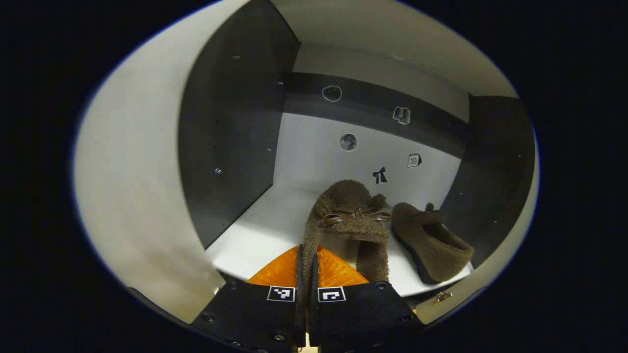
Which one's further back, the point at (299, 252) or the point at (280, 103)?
point at (280, 103)
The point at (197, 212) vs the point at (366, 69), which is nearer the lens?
point at (197, 212)
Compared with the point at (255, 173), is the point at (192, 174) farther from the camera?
Nope.
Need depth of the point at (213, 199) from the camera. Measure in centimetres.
16
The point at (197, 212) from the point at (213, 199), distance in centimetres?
3
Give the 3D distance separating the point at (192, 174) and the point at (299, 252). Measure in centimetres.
13
